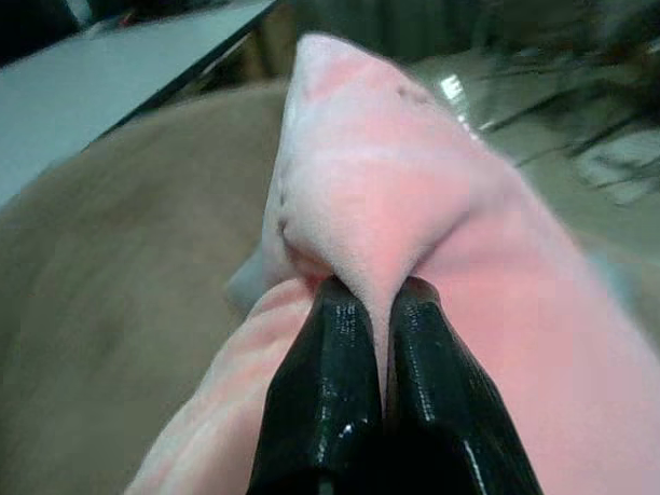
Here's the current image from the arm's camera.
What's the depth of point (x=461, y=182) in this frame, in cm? Around 11.6 centimetres.
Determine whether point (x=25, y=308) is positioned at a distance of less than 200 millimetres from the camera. No.
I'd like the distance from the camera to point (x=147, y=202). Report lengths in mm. Around 444 millimetres.
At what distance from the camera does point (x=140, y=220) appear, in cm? Around 42.6 centimetres.
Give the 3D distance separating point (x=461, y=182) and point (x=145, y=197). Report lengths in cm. Around 39.8 centimetres.
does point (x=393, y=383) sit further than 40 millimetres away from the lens Yes.
